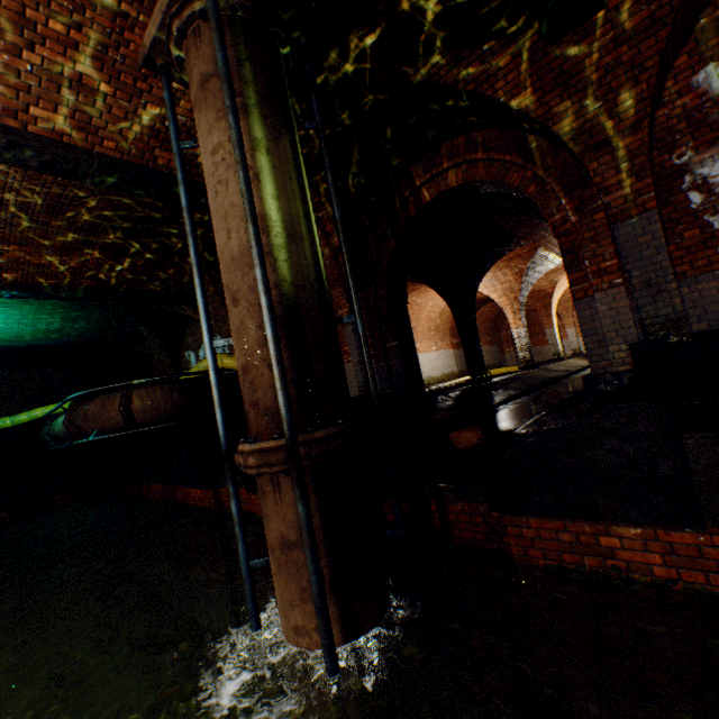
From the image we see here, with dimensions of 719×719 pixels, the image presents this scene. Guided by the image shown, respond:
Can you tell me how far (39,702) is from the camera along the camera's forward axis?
900cm

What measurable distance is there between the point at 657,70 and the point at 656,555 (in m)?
5.07

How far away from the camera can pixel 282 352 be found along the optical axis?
10.2 feet

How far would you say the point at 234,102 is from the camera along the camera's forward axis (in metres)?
3.01

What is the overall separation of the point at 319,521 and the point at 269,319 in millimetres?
1716

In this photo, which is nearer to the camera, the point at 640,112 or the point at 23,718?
the point at 640,112

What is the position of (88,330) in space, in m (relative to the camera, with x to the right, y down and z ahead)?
(-9.09, -0.96, 12.05)

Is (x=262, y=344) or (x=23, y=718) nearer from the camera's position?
(x=262, y=344)

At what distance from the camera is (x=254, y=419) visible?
3180 millimetres

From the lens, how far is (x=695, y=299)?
4312mm

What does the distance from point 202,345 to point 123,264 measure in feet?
17.2

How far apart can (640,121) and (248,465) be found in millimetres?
5791

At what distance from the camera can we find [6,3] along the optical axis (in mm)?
3139

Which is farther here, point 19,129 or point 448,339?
point 448,339

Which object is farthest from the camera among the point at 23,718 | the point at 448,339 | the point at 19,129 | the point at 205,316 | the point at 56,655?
the point at 448,339

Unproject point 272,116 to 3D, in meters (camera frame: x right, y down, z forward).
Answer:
(-0.83, -2.32, 3.42)

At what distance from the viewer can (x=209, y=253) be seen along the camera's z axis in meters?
8.70

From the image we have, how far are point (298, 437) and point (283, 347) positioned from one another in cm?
78

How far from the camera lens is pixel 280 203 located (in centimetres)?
329

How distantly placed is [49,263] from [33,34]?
5.31 meters

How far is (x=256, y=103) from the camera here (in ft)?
11.0

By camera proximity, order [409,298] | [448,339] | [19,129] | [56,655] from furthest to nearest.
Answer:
[448,339]
[409,298]
[56,655]
[19,129]

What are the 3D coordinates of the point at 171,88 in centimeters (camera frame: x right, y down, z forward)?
(-200, -289, 383)
